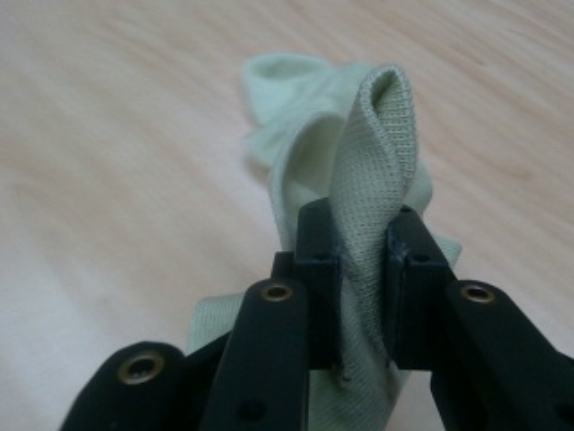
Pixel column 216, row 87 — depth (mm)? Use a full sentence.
From where the picture was taken, pixel column 216, row 87 is about 268 millimetres away.
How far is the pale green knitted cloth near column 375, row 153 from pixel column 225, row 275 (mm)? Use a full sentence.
Measured in 3D, the distance from the pale green knitted cloth near column 375, row 153 to pixel column 225, row 275 is 138 millimetres.
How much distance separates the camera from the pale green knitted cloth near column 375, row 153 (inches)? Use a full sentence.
Looking through the camera, the pale green knitted cloth near column 375, row 153 is about 3.6 inches away.
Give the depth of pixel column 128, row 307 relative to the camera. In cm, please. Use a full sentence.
The camera sees pixel column 128, row 307 at a depth of 20.3 centimetres.
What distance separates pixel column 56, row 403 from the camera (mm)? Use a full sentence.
The range from the camera to pixel column 56, row 403 is 185 millimetres.
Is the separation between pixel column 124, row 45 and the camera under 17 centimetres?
Nope.
